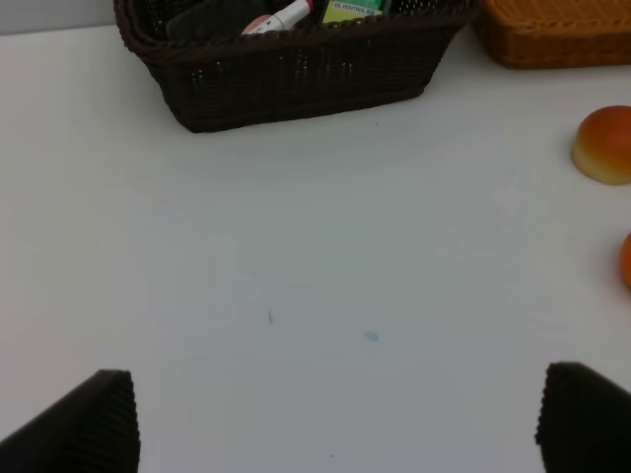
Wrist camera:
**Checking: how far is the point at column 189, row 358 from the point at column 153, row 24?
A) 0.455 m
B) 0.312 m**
B

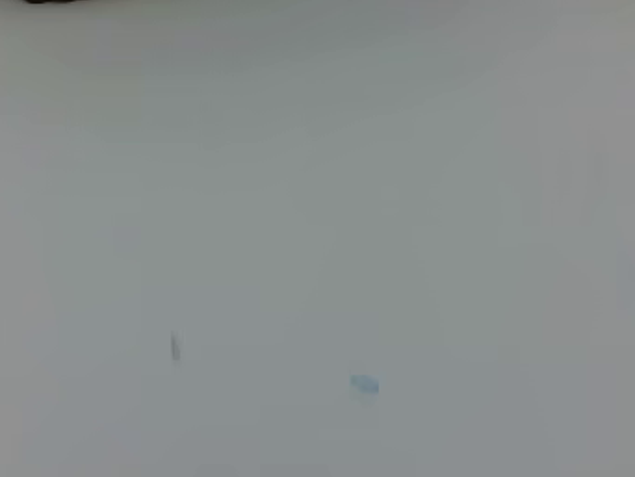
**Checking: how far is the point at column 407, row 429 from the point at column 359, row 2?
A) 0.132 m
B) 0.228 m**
B

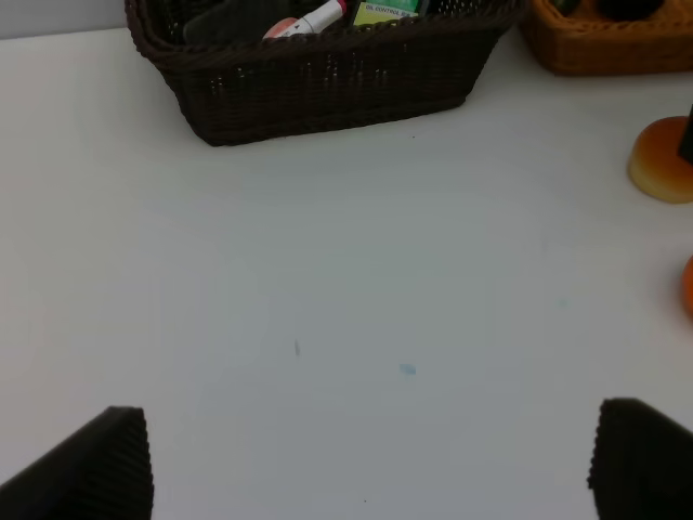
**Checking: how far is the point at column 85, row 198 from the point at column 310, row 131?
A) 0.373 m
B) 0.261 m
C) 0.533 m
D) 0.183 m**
D

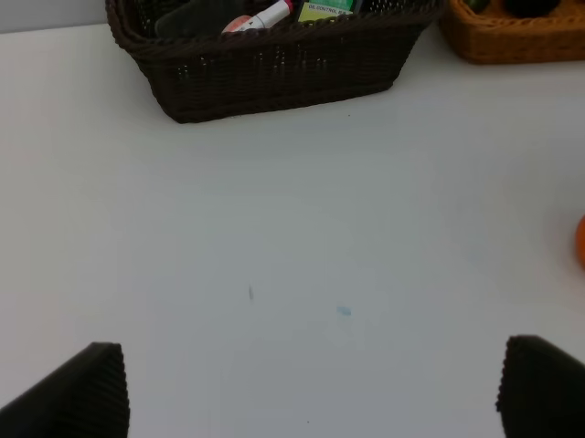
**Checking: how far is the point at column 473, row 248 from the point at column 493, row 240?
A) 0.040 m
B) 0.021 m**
B

